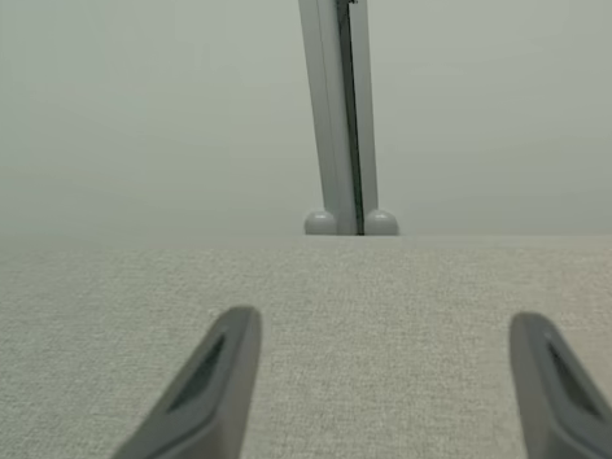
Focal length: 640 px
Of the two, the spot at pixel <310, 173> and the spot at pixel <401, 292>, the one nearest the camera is the spot at pixel <401, 292>.
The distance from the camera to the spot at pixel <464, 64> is 636 millimetres.
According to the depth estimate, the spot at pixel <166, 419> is 82 millimetres from the camera.
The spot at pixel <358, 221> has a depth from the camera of 751 millimetres.
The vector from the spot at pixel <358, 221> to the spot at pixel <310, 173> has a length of 79 millimetres.
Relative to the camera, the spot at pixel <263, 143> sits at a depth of 725 millimetres.
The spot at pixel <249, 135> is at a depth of 726 millimetres.
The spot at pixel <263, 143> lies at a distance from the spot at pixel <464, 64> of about 232 millimetres.
